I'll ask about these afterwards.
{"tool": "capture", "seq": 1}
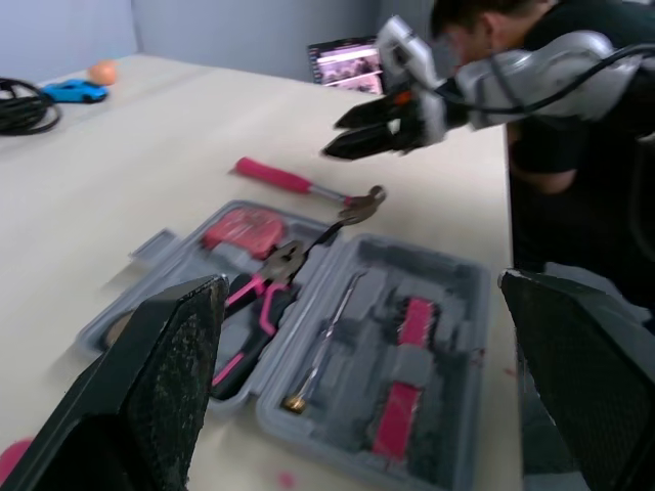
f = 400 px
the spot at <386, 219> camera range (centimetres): 40.6
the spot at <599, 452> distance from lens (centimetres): 6.7
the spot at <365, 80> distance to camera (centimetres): 112.0
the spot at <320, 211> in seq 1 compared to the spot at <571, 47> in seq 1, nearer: spot at <571, 47> in seq 1
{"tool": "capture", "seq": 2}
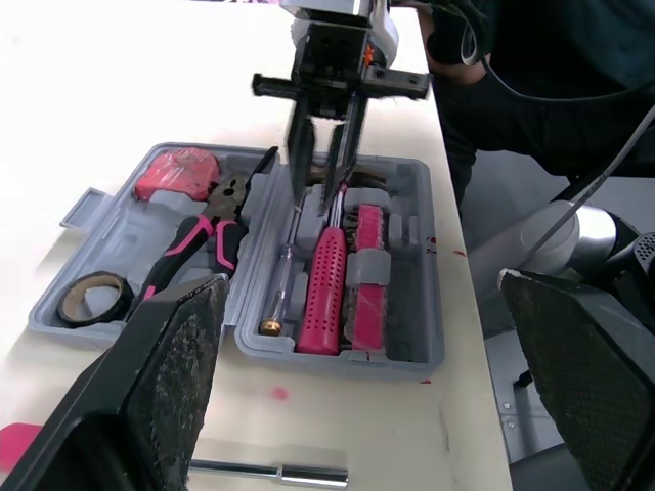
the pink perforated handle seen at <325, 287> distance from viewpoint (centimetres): 24.8
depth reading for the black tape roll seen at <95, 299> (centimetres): 24.5
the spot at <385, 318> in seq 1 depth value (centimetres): 28.8
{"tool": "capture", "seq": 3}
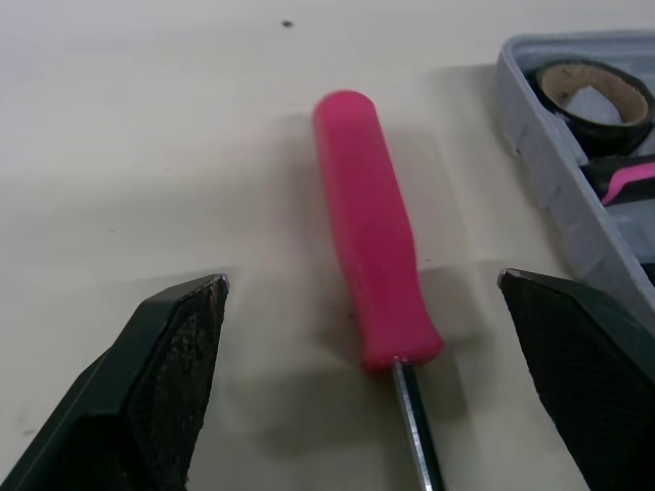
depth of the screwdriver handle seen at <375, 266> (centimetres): 10.0
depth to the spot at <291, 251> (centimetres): 11.3
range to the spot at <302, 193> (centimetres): 12.3
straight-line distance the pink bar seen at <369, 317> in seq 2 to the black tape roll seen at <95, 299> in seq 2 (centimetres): 17.0
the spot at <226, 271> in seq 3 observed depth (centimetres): 10.9
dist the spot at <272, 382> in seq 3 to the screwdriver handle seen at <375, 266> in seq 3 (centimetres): 3.7
